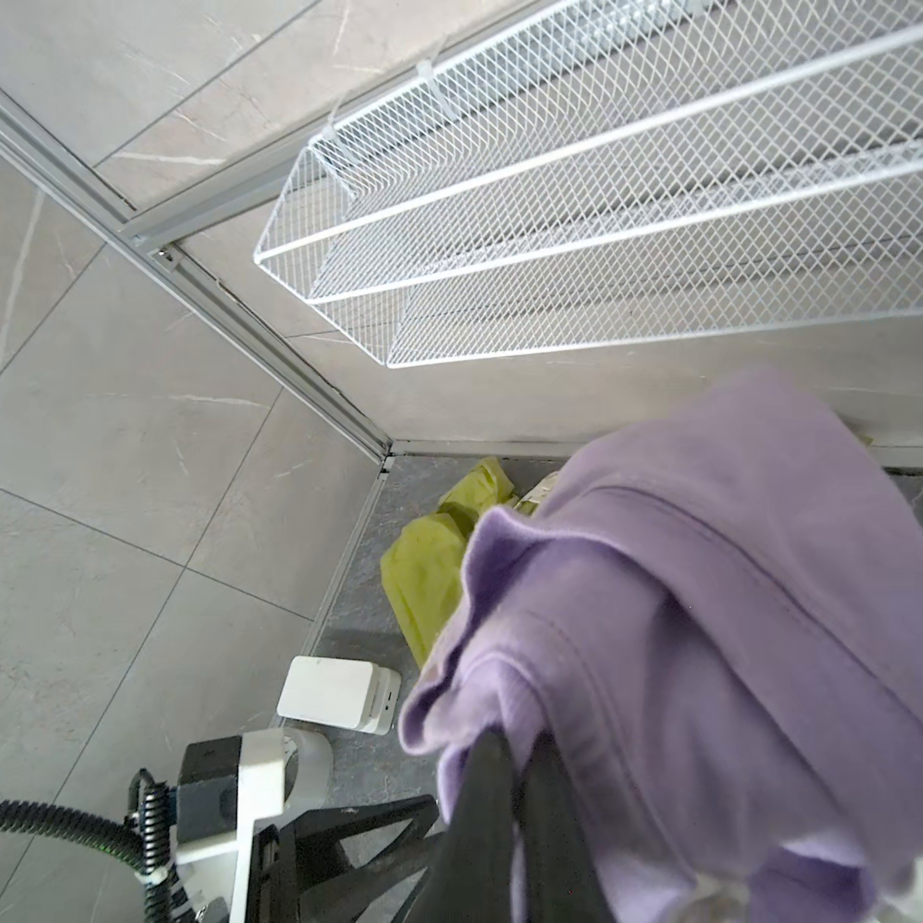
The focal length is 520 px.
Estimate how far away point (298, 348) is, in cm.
73.4
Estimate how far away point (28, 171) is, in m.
0.522
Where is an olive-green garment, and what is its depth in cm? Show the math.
Pixel: (424, 555)
Edges: (398, 618), (490, 457)
Span in the image = sqrt((490 - 398)**2 + (618 - 457)**2) = 185 px
Actual span ~ 22.0 cm
Depth = focal length * actual span / span in the image = 520 * 22.0 / 185 = 61.8 cm
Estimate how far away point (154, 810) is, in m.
0.228
